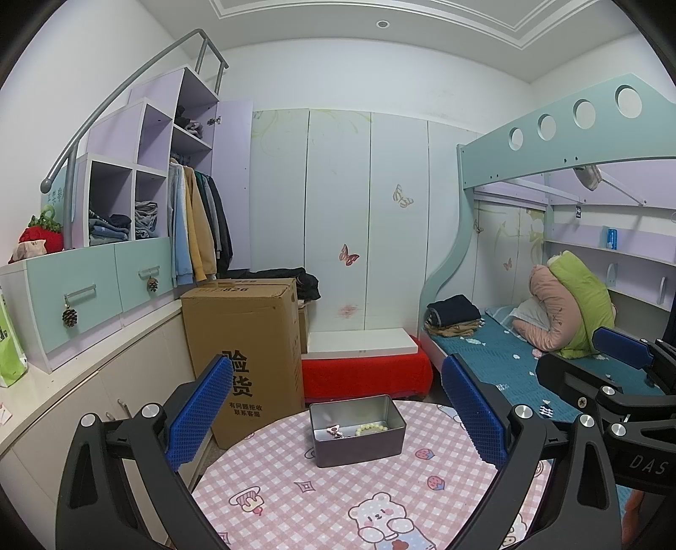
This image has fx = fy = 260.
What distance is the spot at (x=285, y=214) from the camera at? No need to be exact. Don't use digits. One hundred fifty-eight centimetres
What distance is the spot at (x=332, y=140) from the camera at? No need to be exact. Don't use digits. One hundred fifty centimetres
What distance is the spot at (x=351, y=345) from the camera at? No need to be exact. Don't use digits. One hundred fifty-three centimetres
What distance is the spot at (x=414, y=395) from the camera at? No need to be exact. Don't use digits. One hundred fifty-one centimetres
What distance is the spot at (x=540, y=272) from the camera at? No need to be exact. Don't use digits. One hundred thirty-one centimetres
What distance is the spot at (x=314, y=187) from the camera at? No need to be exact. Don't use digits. One hundred fifty-six centimetres
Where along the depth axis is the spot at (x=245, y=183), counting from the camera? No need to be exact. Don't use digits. One hundred forty-six centimetres
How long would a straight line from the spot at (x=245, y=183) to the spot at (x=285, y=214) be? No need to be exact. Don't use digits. Thirty-three centimetres
